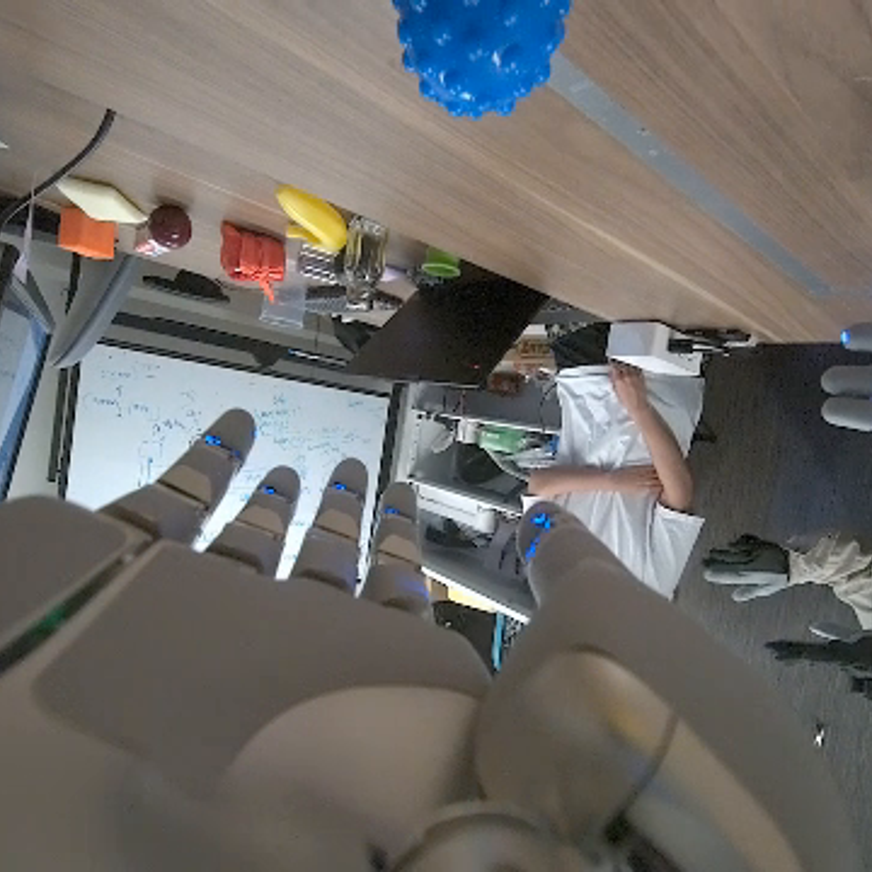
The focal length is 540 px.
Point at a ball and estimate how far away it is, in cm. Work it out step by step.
Location: (485, 52)
Endpoints: (403, 59), (551, 59)
Size in the image = 551 - 403 = 148 px
True size: about 5.1 cm
Depth = focal length * true size / size in the image = 540 * 5.1 / 148 = 18.6 cm
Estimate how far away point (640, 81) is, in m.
0.264
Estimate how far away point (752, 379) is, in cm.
184.4
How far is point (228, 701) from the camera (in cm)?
5.8
